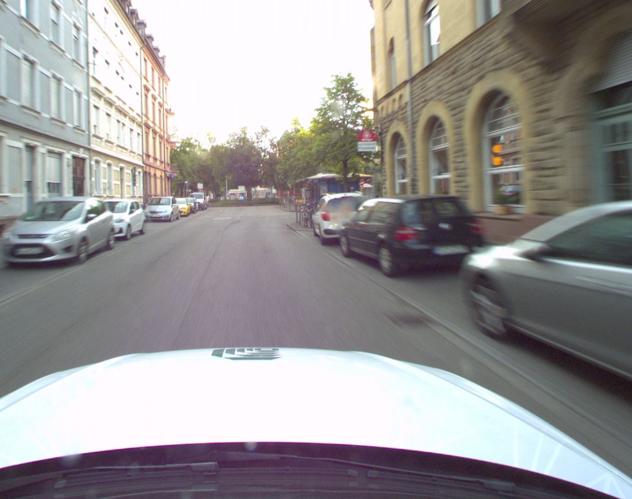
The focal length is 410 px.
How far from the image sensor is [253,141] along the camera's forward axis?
193ft

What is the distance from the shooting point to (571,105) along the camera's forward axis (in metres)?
8.48

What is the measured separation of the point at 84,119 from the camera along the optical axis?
20.6 m

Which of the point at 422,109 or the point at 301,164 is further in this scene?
the point at 301,164

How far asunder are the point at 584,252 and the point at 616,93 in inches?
312

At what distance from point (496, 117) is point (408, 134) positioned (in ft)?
15.5

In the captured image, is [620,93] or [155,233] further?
[155,233]

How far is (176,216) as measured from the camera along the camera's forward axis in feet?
85.2

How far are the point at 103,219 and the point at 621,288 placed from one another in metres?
11.0

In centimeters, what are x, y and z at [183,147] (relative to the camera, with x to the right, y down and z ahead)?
(-1733, -1296, 5028)

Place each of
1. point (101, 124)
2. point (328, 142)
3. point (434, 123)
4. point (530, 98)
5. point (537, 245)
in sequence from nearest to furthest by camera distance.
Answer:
1. point (537, 245)
2. point (530, 98)
3. point (434, 123)
4. point (101, 124)
5. point (328, 142)

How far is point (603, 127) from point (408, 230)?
13.8 feet

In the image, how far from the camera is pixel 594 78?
8.12m

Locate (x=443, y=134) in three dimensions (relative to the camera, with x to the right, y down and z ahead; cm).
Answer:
(411, -384, 1445)

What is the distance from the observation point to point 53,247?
8215 millimetres

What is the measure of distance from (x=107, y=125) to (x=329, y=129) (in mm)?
16592

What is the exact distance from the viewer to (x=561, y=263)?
150 inches

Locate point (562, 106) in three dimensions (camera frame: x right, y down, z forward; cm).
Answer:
(457, -275, 859)

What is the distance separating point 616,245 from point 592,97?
21.0 feet

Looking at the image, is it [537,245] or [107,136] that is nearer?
[537,245]

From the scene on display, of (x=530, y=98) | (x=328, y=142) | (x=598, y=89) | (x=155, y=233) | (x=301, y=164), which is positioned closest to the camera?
(x=598, y=89)

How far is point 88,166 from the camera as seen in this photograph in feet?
69.6

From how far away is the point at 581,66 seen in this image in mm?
8061
